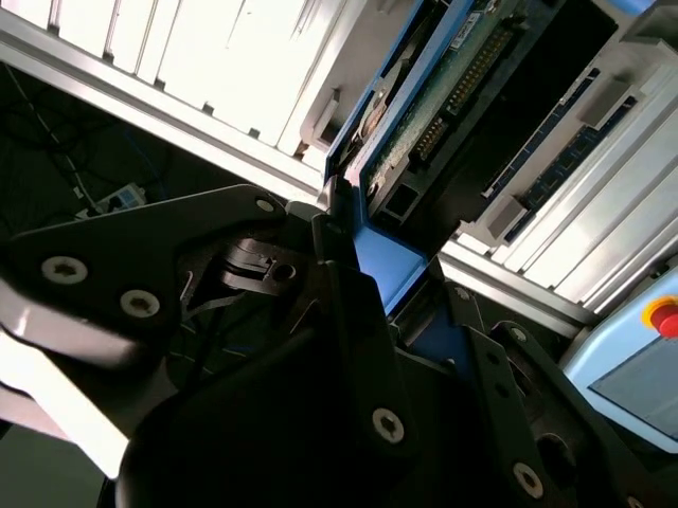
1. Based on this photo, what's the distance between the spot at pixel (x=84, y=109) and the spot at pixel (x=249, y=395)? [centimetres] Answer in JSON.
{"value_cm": 133.6}
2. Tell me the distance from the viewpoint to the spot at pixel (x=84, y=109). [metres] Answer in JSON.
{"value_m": 1.139}
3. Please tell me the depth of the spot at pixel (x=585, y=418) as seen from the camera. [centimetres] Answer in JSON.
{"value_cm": 9.6}
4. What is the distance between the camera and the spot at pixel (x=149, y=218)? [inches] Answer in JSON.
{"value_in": 3.4}
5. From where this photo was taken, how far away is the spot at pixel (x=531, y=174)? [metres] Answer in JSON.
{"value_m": 0.348}
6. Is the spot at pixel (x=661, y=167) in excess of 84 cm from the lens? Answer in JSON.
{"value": false}
